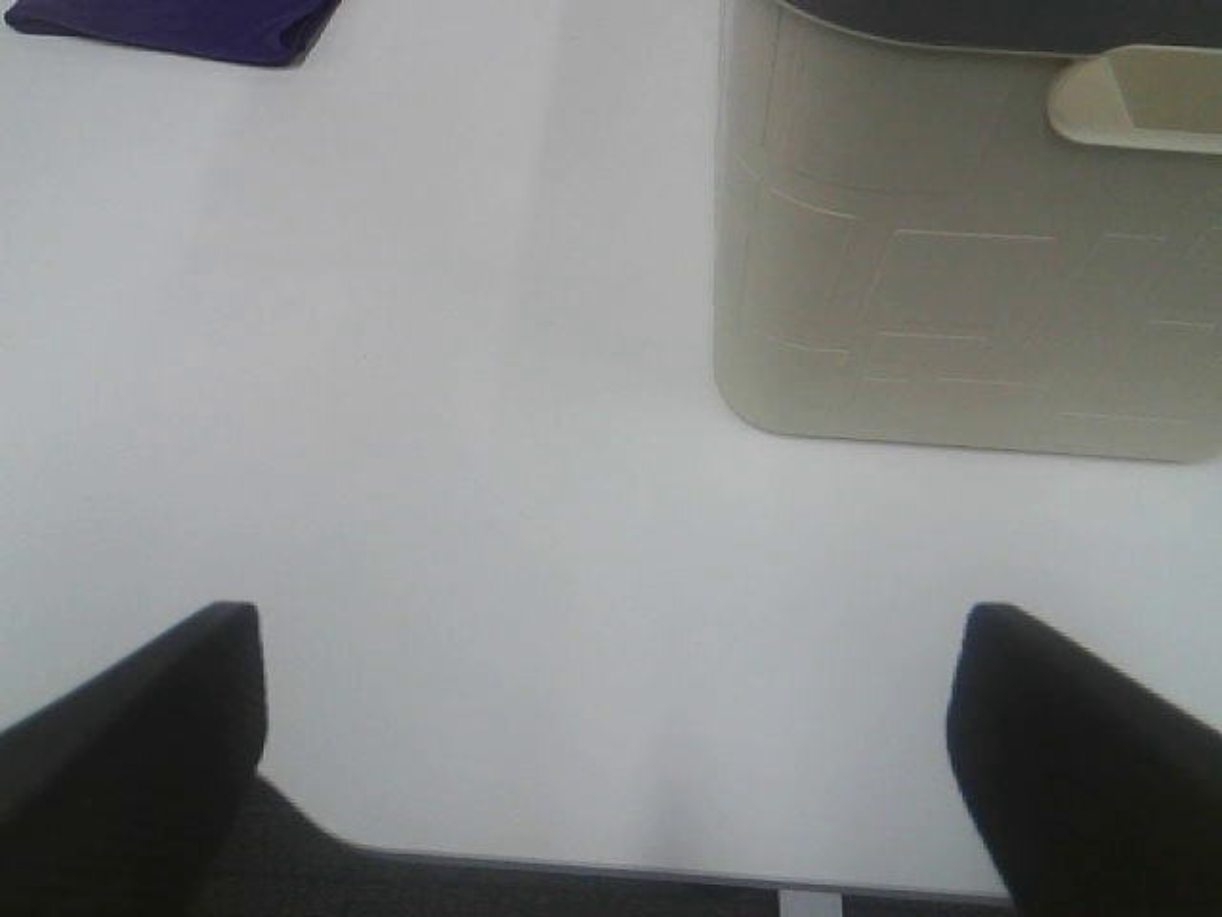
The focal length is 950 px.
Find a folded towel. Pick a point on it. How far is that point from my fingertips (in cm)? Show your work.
Where the fingertips would meet: pixel (612, 674), depth ~ 12.0 cm
Folded towel: pixel (174, 29), depth ~ 52.8 cm
Forward = object depth - fingertip depth = 52.8 - 12.0 = 40.8 cm
Right of the fingertips ~ -23.9 cm
Down from the fingertips ~ -24.8 cm
Distance = sqrt(forward**2 + right**2 + down**2) = sqrt(40.8**2 + (-23.9)**2 + (-24.8)**2) = 53.4 cm
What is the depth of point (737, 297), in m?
0.338
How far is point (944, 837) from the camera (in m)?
0.309
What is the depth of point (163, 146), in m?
0.483
